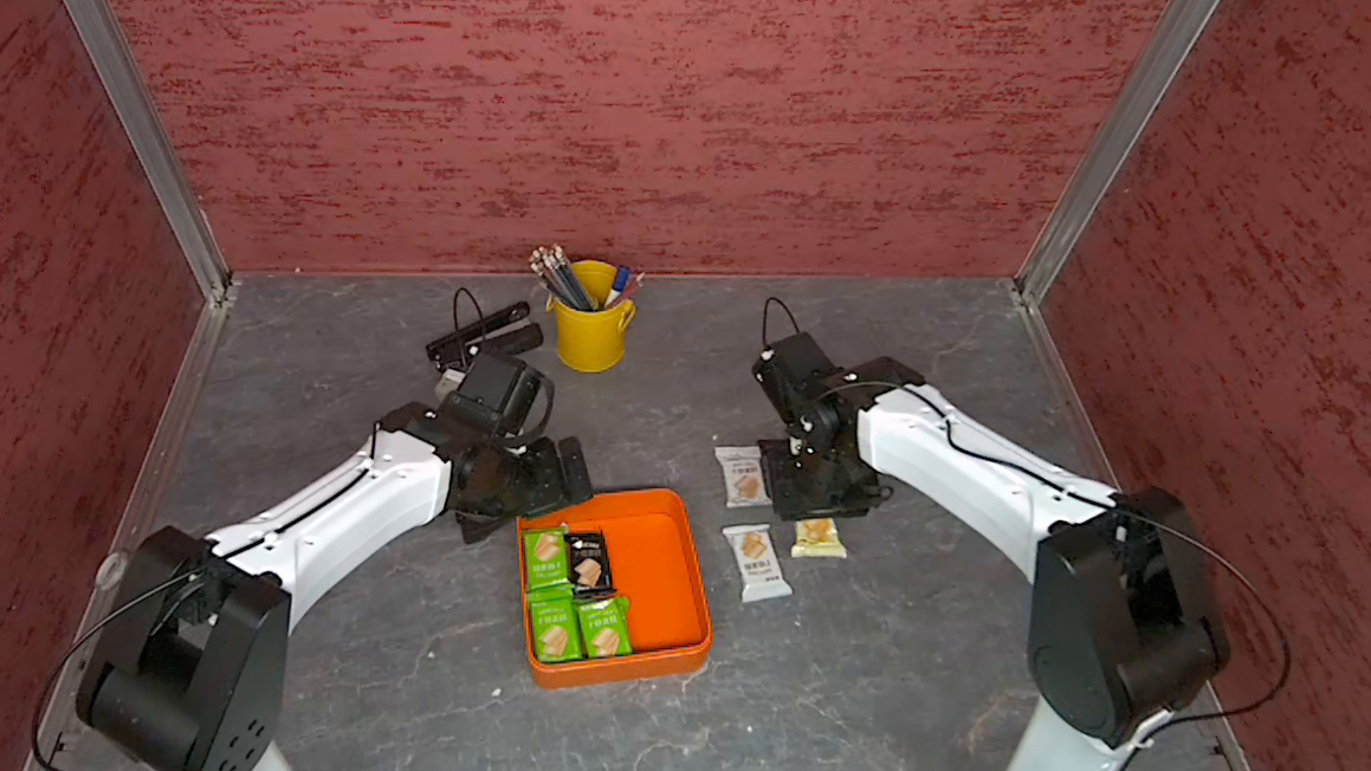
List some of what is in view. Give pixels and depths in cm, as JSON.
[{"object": "white cookie packet front", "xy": [752, 556], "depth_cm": 94.8}, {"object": "black stapler", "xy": [510, 330], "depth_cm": 114.6}, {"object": "pens in cup", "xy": [554, 270], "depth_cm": 101.8}, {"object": "yellow pen cup", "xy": [589, 341], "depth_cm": 110.6}]
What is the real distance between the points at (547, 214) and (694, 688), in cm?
64.1
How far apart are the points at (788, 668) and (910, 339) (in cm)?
50.8
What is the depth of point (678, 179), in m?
1.133
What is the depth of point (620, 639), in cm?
86.8
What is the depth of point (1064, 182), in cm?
114.4
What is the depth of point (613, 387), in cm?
111.7
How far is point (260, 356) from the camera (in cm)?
115.3
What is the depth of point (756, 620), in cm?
91.9
